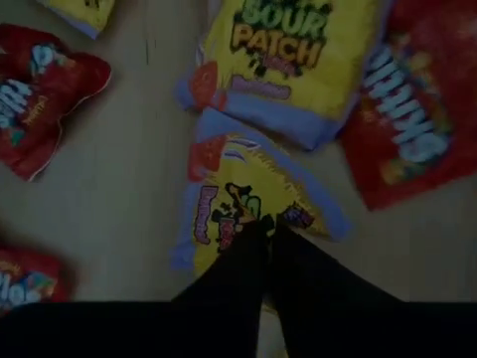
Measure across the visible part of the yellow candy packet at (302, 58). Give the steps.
Physical span: about 6.7 cm
Opposite edges: (210, 26), (360, 79)
Apparent span = sqrt((360 - 210)^2 + (79 - 26)^2) = 159 px
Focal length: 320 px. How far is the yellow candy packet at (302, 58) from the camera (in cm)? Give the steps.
Depth = focal length * physical span / apparent span = 320 * 6.7 / 159 = 13.5 cm
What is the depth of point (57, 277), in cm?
16.3
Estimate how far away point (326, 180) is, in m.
0.141
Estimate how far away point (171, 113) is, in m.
0.159
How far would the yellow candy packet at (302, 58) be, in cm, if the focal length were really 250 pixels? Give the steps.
Depth = focal length * physical span / apparent span = 250 * 6.7 / 159 = 10.5 cm
